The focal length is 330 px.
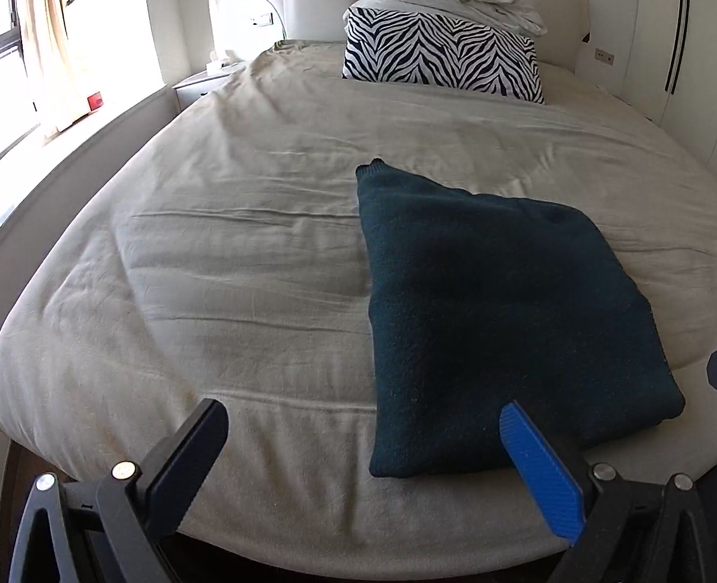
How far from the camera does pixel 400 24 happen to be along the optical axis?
2.286 feet

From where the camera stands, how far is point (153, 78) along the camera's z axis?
53.14 inches

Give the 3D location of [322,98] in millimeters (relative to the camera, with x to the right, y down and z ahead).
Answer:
(-77, -409, 616)

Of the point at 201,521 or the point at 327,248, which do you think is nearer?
the point at 201,521

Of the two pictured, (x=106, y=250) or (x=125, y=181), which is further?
(x=125, y=181)

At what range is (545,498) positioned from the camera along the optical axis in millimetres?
65

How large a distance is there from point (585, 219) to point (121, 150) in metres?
1.624

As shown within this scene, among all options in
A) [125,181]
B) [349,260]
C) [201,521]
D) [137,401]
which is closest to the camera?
[201,521]

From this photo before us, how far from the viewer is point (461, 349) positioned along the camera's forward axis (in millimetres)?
148

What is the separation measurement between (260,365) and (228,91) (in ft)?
2.773

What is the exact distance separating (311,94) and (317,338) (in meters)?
0.634

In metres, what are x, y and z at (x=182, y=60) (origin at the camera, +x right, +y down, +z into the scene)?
(-1.101, -1.458, 1.488)

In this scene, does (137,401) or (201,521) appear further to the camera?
(137,401)

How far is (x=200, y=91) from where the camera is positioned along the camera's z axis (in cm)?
137.7

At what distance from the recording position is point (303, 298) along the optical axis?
254mm

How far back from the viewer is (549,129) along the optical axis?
1.786 feet

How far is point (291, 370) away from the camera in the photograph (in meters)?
0.213

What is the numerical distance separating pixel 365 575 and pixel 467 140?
1.725 ft

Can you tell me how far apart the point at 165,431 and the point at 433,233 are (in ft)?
0.693

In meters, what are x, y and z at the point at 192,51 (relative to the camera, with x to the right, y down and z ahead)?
(-1.061, -1.548, 1.519)

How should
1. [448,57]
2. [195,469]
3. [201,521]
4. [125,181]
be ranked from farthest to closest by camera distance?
[448,57]
[125,181]
[201,521]
[195,469]

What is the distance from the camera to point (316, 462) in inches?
6.59

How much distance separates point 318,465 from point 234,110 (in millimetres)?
679
